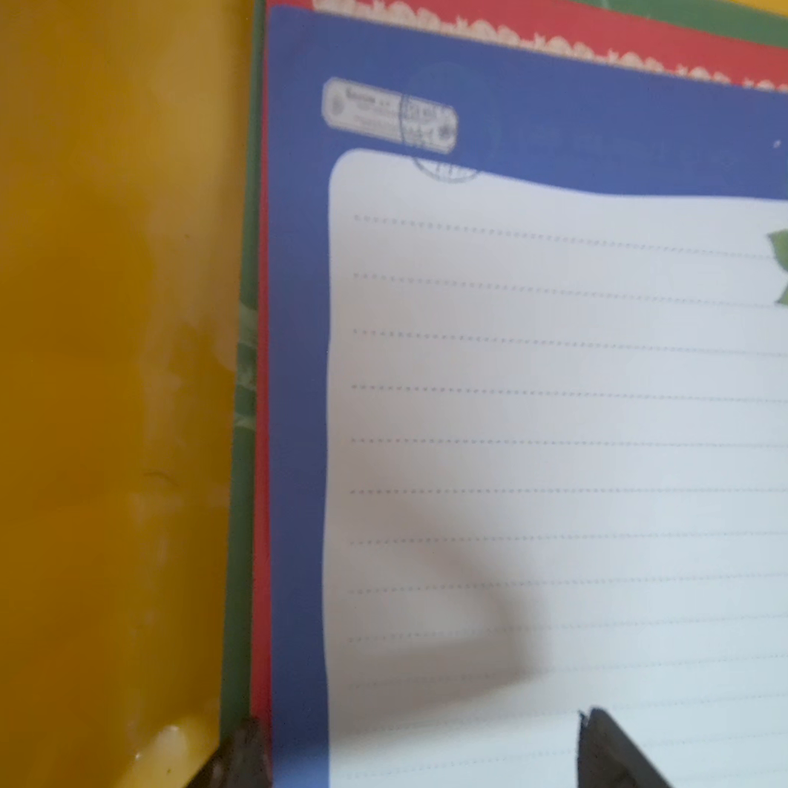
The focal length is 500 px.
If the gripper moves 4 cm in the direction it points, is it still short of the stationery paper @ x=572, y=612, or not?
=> nope
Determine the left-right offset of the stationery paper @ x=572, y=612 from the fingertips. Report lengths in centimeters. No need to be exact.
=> right 3
